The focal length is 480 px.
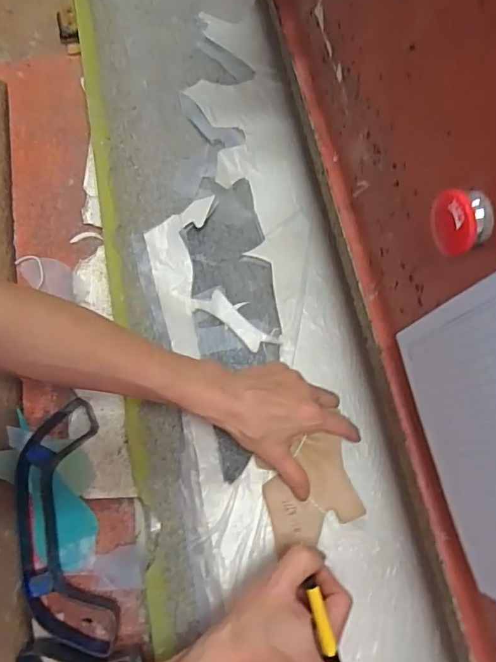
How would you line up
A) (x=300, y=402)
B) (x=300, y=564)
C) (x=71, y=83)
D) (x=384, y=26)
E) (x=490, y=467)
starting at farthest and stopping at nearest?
(x=71, y=83) → (x=300, y=402) → (x=300, y=564) → (x=384, y=26) → (x=490, y=467)

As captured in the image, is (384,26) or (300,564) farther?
(300,564)

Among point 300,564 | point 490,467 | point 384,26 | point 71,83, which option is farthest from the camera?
point 71,83

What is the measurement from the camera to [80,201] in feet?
1.95

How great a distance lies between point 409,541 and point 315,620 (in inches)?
6.01

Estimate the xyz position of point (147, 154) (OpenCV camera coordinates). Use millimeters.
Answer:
(-127, -223, 593)

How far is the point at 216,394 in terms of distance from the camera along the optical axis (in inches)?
17.24

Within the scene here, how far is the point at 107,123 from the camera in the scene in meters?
0.61

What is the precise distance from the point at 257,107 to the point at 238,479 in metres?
0.46

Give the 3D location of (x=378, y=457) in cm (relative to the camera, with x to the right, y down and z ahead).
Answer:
(13.4, 13.1, 51.5)

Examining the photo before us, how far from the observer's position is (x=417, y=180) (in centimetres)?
34.9

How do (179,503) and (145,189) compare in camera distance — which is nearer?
(179,503)

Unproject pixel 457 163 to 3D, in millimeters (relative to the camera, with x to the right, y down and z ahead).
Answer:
(131, -105, 307)

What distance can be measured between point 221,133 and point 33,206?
257 millimetres

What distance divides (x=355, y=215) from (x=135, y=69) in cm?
39.4

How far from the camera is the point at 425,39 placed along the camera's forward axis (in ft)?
1.04

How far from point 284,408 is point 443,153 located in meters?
0.25

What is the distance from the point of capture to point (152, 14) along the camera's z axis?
65.9cm

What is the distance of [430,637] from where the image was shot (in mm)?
470

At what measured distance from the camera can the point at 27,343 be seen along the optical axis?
1.264ft

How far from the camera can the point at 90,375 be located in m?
0.41

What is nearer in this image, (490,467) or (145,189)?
(490,467)

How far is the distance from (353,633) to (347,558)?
0.06m
